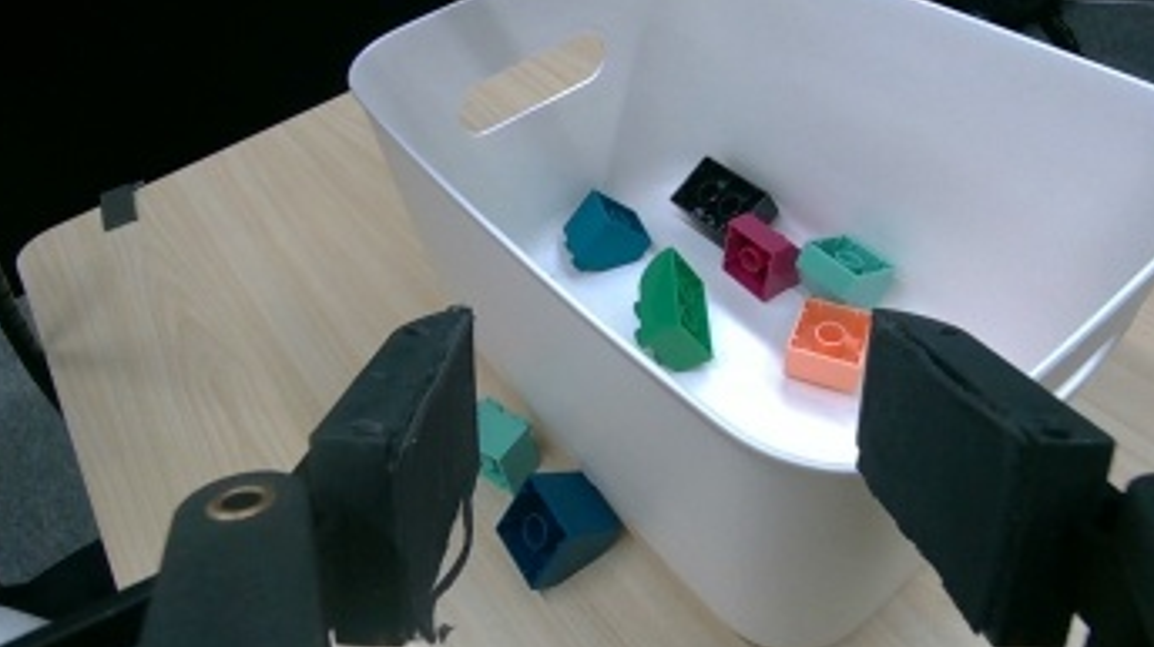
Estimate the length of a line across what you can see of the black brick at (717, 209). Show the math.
Physical span ≈ 3.5 cm
Edge pixels: (698, 228), (746, 181)
Span in the image = √((746 - 698)² + (228 - 181)²) = 67 px
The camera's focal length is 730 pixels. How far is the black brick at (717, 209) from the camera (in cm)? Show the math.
Depth = focal length · physical span / span in the image = 730 · 3.5 / 67 = 38.1 cm
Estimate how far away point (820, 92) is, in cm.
32.4
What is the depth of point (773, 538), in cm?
18.2
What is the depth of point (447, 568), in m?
0.295
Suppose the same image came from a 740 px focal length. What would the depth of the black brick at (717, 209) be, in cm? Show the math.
Depth = focal length · physical span / span in the image = 740 · 3.5 / 67 = 38.7 cm
